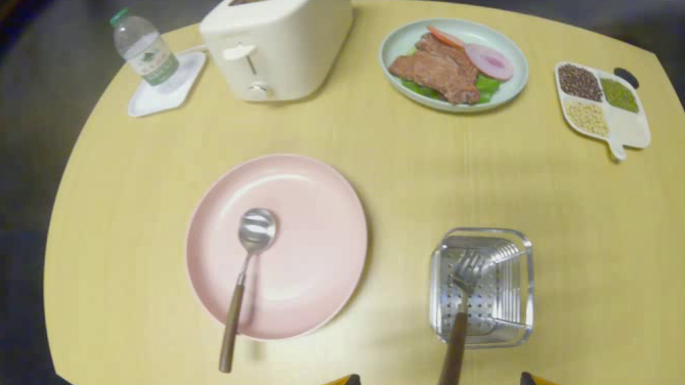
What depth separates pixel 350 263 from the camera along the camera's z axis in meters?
0.336

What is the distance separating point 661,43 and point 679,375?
0.778 meters

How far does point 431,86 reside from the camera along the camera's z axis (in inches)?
15.18

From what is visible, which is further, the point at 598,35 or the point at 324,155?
the point at 598,35

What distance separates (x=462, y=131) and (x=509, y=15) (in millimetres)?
334

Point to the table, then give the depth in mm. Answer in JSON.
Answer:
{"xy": [612, 281], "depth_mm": 290}

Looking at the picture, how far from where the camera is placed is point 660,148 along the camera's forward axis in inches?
13.79

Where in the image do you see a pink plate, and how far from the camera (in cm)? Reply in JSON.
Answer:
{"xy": [315, 209], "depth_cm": 37.3}

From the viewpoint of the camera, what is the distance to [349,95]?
1.433ft

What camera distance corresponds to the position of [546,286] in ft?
0.998

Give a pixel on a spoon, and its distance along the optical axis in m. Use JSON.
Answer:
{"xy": [234, 311], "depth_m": 0.313}

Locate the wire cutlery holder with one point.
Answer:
(510,296)

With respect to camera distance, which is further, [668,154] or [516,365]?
[668,154]

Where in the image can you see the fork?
(459, 327)

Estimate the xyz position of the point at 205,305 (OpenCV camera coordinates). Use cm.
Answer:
(-16.0, 12.7, 32.9)

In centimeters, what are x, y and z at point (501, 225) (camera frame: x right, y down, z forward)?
(17.7, 4.0, 34.4)

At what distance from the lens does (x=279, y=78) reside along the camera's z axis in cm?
38.2

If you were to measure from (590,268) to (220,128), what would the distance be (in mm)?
525

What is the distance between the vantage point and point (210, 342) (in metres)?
0.338

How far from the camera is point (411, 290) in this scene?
12.97 inches

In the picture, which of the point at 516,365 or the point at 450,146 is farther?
the point at 450,146

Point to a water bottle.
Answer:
(146, 50)

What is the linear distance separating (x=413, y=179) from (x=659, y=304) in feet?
1.245
